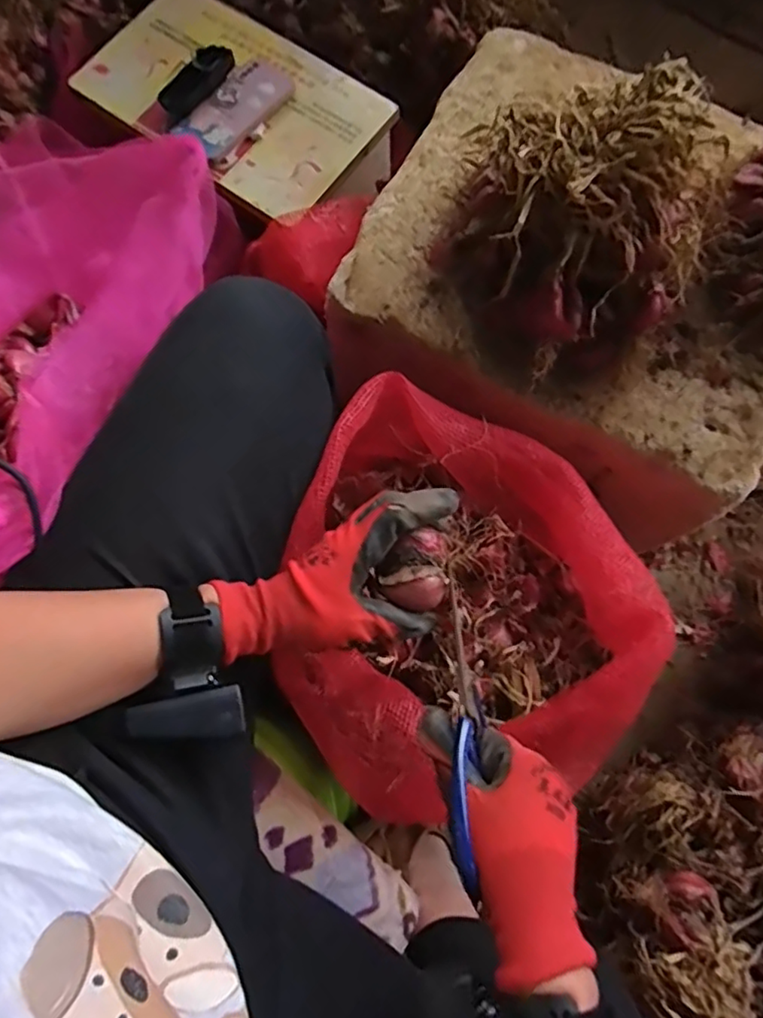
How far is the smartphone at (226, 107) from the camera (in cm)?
76.6
